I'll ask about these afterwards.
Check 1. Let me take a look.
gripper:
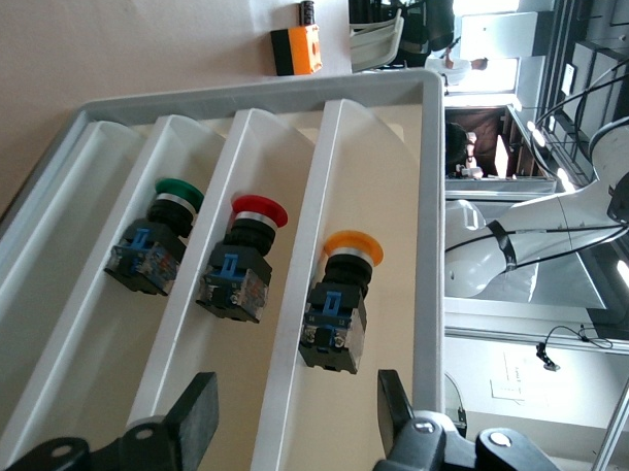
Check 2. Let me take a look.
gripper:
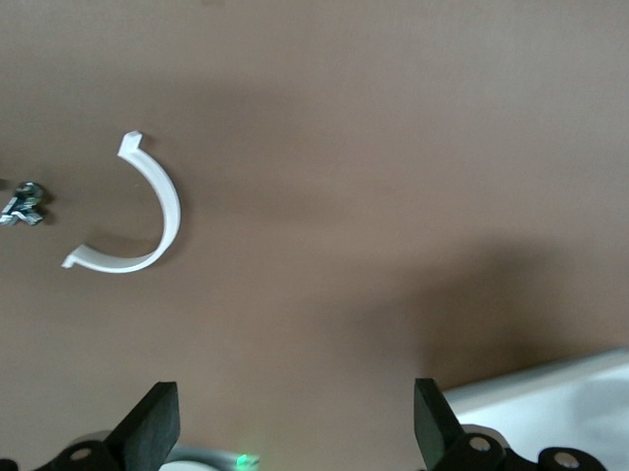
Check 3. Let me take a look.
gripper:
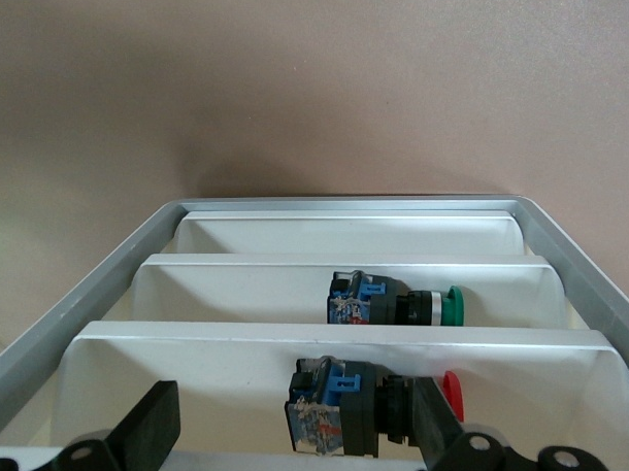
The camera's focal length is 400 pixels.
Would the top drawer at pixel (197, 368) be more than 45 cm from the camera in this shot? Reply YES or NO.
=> NO
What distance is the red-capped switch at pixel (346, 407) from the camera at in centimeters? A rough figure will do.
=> Looks like 17 cm.
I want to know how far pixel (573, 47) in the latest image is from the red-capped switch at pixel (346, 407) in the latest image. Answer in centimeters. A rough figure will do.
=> 25 cm or so.
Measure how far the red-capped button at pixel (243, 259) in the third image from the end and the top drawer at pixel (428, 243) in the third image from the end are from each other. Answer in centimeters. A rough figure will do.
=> Best guess: 11 cm.
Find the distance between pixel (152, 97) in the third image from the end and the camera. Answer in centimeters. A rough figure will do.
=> It's 31 cm away.
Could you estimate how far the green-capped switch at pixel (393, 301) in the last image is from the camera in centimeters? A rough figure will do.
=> Maybe 23 cm.
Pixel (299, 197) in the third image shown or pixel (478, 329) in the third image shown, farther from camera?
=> Looks like pixel (299, 197) in the third image shown.
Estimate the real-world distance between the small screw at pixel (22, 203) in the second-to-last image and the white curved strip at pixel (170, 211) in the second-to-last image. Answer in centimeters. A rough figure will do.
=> Straight line: 18 cm.
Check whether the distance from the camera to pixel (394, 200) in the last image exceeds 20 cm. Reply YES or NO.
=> YES
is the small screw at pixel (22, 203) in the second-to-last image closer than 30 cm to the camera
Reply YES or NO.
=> NO
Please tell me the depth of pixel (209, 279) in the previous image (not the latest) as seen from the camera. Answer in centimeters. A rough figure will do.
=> Close to 51 cm.
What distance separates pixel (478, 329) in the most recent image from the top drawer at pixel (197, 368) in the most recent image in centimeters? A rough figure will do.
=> Estimated: 14 cm.
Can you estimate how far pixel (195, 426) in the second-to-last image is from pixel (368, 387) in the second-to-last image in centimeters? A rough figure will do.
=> It's about 28 cm.
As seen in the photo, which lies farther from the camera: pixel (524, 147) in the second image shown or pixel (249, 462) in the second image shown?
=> I'd go with pixel (249, 462) in the second image shown.
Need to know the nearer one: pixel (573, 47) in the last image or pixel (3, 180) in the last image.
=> The closer one is pixel (573, 47) in the last image.
